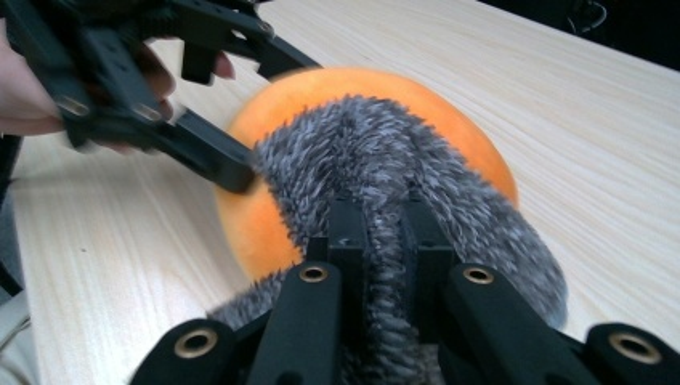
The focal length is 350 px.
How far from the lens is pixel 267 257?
0.119m

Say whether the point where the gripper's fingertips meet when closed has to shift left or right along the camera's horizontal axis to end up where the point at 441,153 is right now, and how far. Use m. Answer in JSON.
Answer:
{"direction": "right", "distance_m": 0.027}

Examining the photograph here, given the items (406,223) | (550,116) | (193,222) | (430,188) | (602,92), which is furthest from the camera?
(602,92)

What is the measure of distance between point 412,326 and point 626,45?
1.977 metres

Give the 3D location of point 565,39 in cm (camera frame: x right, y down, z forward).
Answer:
(28.7, -19.4, 43.9)

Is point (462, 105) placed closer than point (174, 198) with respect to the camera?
No

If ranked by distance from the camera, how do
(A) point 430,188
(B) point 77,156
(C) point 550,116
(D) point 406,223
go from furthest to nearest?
(C) point 550,116 > (B) point 77,156 > (A) point 430,188 > (D) point 406,223

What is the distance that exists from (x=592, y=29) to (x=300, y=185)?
1946 mm

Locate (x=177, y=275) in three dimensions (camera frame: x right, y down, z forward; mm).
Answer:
(-98, 50, 209)

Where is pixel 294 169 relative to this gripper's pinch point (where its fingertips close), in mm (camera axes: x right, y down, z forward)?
(-23, -14, 0)

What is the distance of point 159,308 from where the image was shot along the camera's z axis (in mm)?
194

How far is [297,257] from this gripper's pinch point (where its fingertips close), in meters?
0.027

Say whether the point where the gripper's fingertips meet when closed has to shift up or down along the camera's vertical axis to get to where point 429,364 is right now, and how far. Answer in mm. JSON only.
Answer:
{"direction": "down", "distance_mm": 33}

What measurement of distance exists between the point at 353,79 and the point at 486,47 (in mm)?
335

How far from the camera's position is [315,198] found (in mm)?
106

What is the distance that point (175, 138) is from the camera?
0.138 metres

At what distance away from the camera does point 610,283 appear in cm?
20.6

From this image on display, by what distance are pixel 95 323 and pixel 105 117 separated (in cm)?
12.6

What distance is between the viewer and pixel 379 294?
81mm

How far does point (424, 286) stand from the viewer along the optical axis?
7.5cm

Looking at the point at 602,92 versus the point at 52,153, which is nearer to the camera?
the point at 52,153

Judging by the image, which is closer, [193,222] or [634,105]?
[193,222]

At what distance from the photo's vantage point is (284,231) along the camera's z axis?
11.5 centimetres

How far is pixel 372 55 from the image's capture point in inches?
15.97

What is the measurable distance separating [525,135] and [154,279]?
0.306 m

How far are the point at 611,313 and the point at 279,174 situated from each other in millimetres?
204

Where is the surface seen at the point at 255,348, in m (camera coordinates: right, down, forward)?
(-0.016, 0.031, 0.068)
